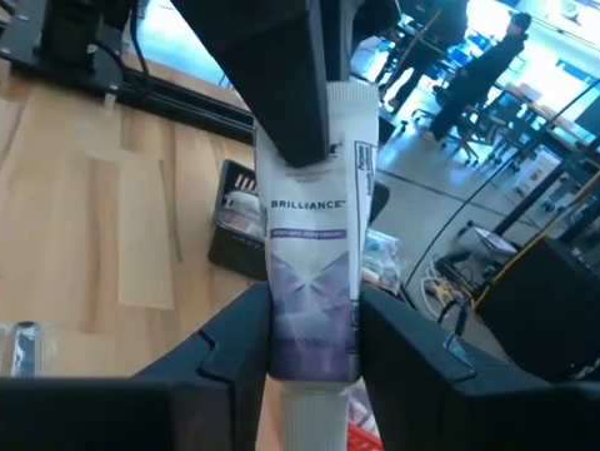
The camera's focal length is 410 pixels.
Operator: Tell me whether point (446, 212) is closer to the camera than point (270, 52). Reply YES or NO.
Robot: NO
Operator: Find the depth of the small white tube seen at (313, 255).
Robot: about 0.10 m
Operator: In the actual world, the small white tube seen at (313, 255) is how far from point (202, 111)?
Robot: about 0.50 m
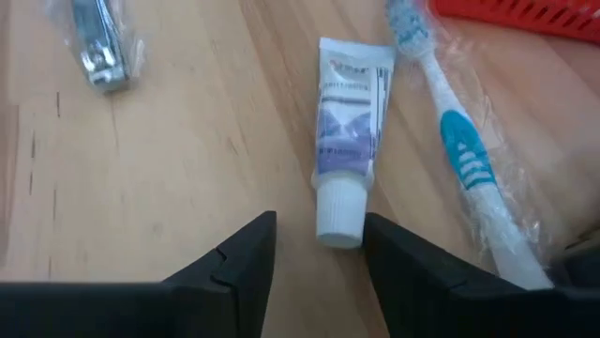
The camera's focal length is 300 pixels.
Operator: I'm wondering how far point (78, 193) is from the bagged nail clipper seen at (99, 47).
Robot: about 0.07 m
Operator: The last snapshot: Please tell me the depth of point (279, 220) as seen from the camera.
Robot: about 0.11 m
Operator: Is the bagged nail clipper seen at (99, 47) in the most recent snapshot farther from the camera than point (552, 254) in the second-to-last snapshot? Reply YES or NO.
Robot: NO
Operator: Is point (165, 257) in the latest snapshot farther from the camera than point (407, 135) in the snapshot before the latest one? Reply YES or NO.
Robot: NO
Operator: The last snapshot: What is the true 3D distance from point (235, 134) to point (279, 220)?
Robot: about 0.04 m
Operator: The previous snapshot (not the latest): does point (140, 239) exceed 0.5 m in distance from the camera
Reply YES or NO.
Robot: NO
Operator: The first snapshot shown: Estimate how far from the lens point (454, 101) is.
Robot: about 4.79 m
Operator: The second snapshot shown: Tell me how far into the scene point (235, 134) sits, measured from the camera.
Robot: about 0.13 m
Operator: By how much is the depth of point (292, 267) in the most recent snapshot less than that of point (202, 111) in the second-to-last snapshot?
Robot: 0.45 m
